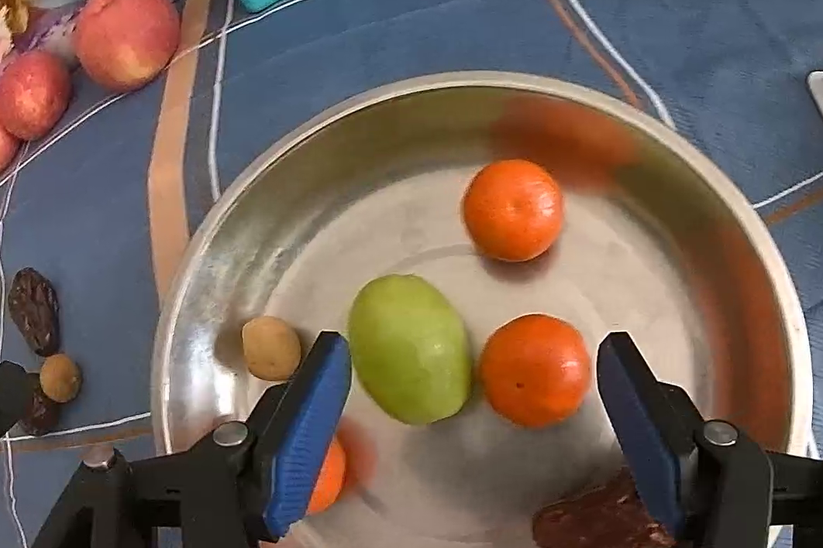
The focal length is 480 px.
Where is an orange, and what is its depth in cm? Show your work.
Location: (535, 369)
Endpoints: (484, 392), (586, 349)
Size in the image = √((586 − 484)² + (392 − 349)²) = 111 px
True size ≈ 3.4 cm
Depth = focal length × true size ÷ size in the image = 480 × 3.4 ÷ 111 = 14.7 cm
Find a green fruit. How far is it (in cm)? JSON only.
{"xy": [405, 334], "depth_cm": 13.8}
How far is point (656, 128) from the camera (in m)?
0.158
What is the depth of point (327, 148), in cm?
18.3
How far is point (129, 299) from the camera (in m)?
0.195
